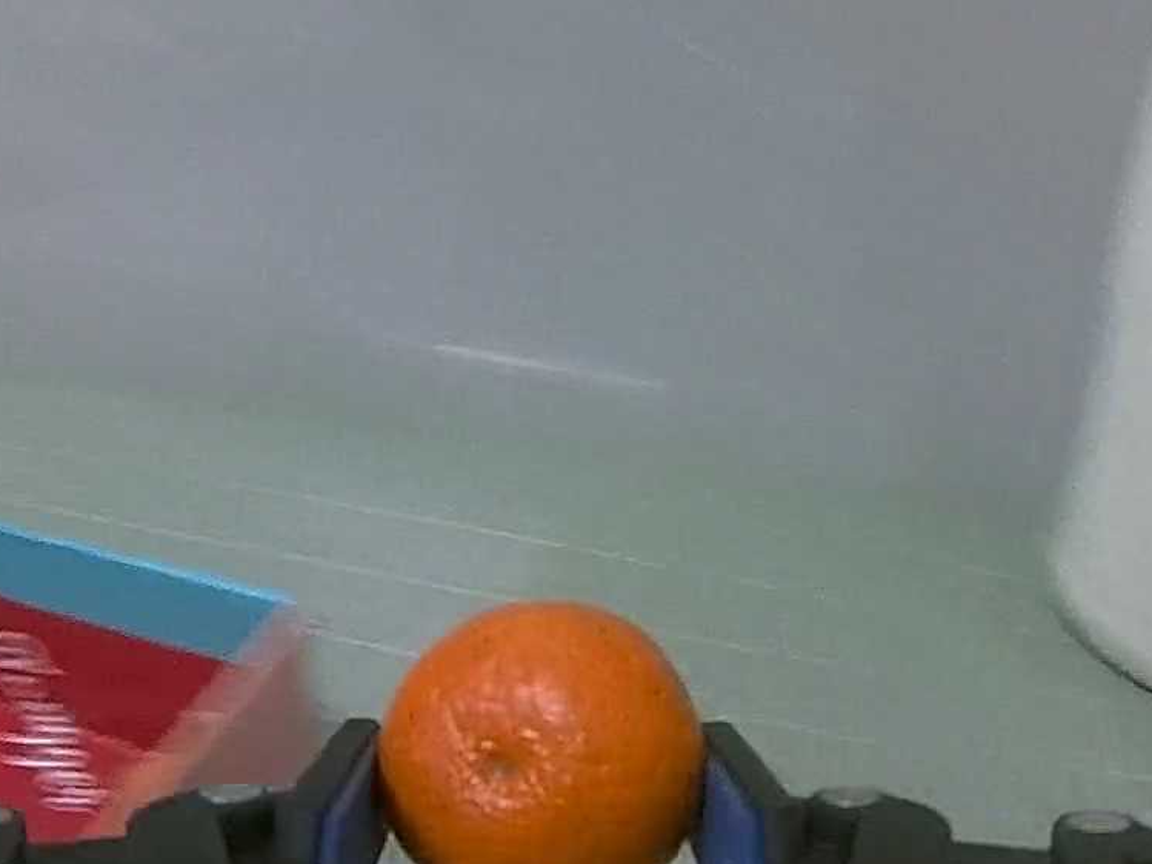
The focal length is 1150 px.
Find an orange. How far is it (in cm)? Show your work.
Pixel: (546, 738)
Edges: (380, 763), (702, 763)
Apparent span = 702 - 380 = 322 px
Actual span ≈ 3.5 cm
Depth = focal length * actual span / apparent span = 1150 * 3.5 / 322 = 12.5 cm
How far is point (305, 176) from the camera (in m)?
0.440
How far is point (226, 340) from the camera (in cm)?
48.3
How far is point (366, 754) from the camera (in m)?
0.126
